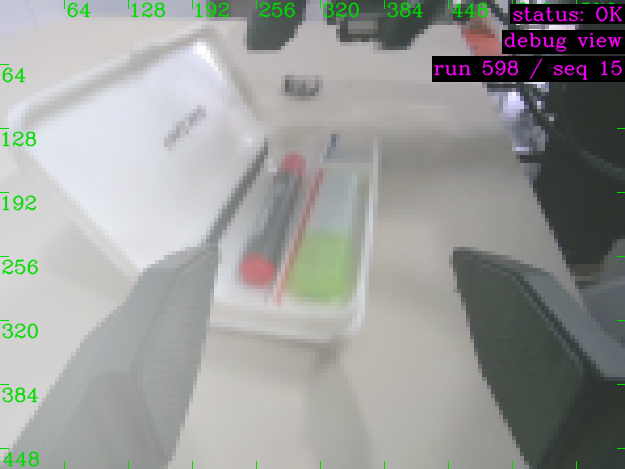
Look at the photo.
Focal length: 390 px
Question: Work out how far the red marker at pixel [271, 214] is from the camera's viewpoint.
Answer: 8.6 inches

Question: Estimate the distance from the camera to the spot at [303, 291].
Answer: 7.2 inches

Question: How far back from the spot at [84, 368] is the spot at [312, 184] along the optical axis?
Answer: 8.4 inches

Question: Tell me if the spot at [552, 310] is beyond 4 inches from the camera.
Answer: no

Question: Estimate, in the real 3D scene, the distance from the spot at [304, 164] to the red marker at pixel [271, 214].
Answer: 2.5 inches

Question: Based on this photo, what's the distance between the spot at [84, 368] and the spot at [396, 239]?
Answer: 7.3 inches

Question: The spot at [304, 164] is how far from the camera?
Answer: 10.5 inches

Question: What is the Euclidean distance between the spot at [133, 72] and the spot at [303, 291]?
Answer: 5.1 inches

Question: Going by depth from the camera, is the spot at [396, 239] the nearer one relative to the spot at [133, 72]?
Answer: no

